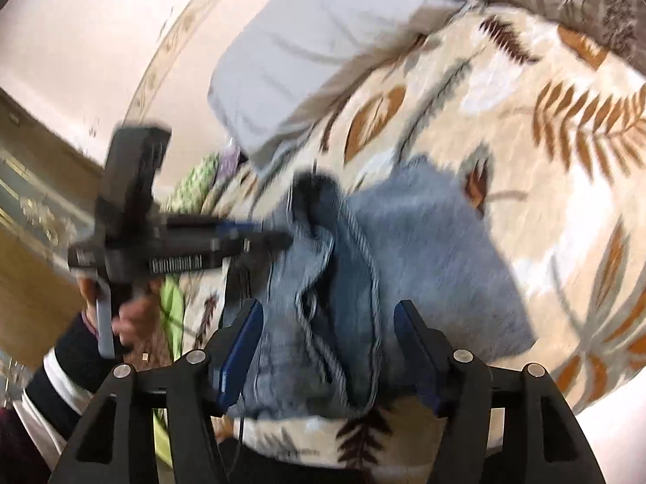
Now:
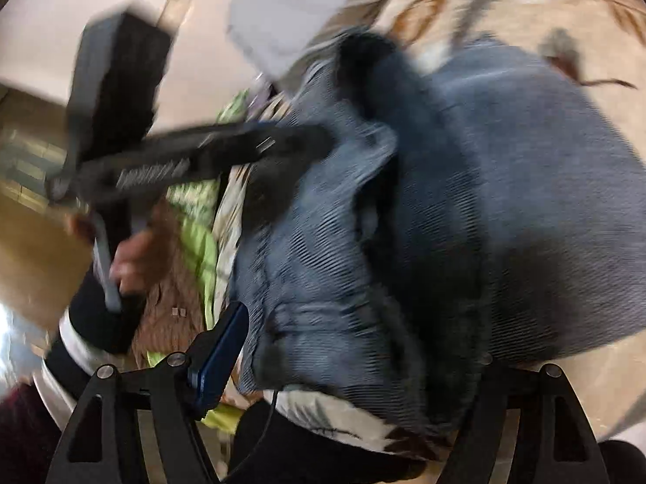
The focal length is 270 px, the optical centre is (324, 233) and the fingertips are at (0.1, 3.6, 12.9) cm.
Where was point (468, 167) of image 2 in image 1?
[372, 275]
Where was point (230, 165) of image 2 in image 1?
[223, 257]
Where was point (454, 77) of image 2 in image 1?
[382, 198]
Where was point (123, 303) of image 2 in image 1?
[116, 352]
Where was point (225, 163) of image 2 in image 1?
[220, 257]
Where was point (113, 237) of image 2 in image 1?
[115, 298]
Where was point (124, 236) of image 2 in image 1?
[125, 299]
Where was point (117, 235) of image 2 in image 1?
[120, 298]
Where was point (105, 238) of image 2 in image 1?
[109, 298]
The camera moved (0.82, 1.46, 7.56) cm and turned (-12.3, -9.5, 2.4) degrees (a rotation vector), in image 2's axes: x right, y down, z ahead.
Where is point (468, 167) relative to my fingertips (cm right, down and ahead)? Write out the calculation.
Same point in image 1: (372, 275)
Lens distortion: too large to triangulate
Depth by eye ≈ 10.9 cm
Right of the camera ≈ 6.6 cm
Down from the camera ≈ -3.0 cm
Offset = (right, down, depth) - fingertips = (6.6, -3.0, 10.9) - (0.1, 3.6, 12.9) = (6.5, -6.6, -2.0) cm
Between the fingers? no
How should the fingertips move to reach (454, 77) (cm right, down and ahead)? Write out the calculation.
Same point in image 1: (382, 198)
Lens distortion: too large to triangulate
Depth by eye ≈ 12.3 cm
Right of the camera ≈ 7.5 cm
Down from the camera ≈ -9.0 cm
Offset = (right, down, depth) - fingertips = (7.5, -9.0, 12.3) - (0.1, 3.6, 12.9) = (7.4, -12.6, -0.6) cm
Between the fingers? no
